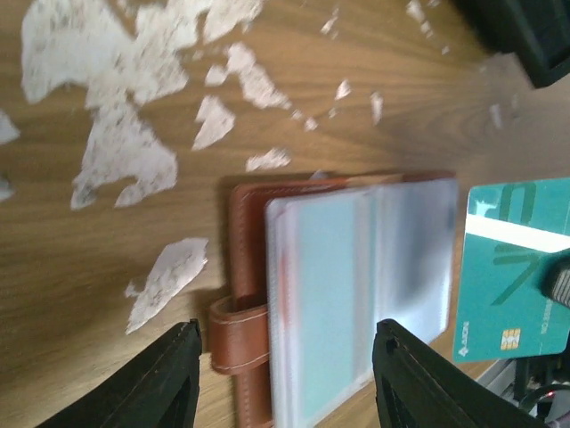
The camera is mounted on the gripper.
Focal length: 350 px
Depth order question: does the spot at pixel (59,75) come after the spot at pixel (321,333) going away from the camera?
No

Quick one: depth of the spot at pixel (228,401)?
13.6 cm

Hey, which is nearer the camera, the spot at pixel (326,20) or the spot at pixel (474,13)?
The spot at pixel (326,20)

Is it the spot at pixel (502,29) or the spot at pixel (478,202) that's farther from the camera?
The spot at pixel (502,29)

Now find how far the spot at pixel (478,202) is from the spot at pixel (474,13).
15.0 cm

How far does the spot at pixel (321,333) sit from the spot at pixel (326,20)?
12.8 cm

